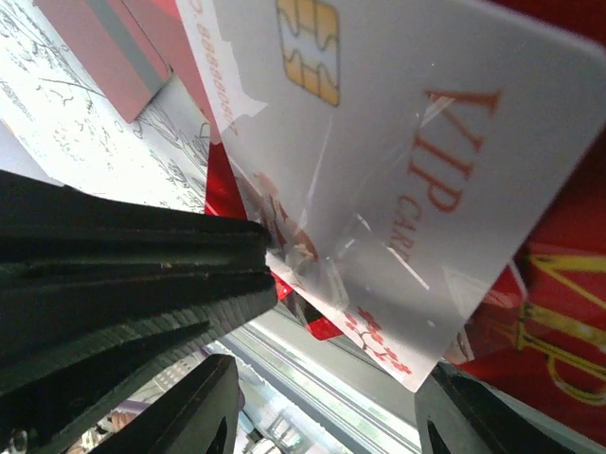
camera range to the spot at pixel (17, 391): 91 mm.
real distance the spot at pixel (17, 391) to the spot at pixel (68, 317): 39 mm.
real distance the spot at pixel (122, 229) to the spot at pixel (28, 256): 17 mm.
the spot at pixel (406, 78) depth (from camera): 36 mm.
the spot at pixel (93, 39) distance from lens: 98 mm.
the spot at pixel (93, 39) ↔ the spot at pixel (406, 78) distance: 91 mm.
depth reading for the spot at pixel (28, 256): 77 mm.
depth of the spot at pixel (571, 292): 40 mm.
